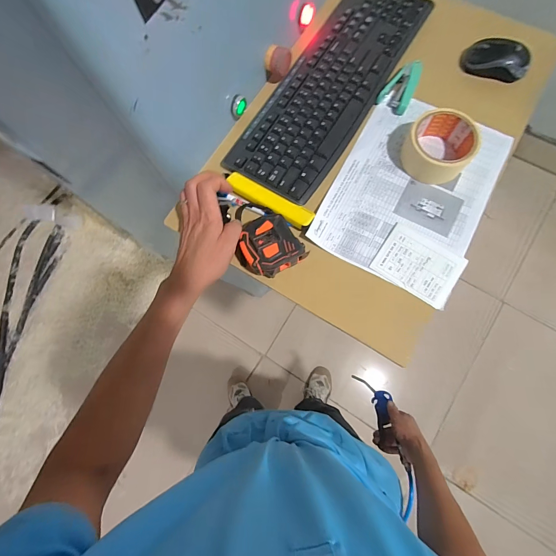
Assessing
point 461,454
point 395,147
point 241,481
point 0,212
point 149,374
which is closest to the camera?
point 241,481

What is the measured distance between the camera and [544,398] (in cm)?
142.9

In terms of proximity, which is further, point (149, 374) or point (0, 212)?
point (0, 212)

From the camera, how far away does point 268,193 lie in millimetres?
449

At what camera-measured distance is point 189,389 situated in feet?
4.618

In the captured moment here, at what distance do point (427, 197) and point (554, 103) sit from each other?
153.2 cm

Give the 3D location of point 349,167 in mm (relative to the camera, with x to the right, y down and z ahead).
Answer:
(109, -167, 469)

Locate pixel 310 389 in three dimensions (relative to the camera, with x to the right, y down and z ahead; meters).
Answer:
(0.141, 0.487, 1.358)

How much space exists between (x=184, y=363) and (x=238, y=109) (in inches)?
47.36

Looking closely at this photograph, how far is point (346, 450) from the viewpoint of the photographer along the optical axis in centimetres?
52.2

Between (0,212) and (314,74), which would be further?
(0,212)

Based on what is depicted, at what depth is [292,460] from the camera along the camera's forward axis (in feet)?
1.228

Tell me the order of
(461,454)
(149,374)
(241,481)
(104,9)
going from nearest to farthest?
(104,9), (241,481), (149,374), (461,454)

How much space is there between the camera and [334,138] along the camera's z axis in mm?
463

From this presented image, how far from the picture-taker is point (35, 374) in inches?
58.29

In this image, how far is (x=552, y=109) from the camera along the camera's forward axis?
1404 mm

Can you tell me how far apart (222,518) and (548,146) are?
196.4cm

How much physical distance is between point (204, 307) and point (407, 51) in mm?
1197

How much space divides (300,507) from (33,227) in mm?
1941

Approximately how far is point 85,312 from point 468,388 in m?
1.890

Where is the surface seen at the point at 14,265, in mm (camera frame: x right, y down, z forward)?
(-1353, -65, 1593)

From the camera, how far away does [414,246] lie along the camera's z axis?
16.90 inches

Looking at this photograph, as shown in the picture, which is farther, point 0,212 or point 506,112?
point 0,212
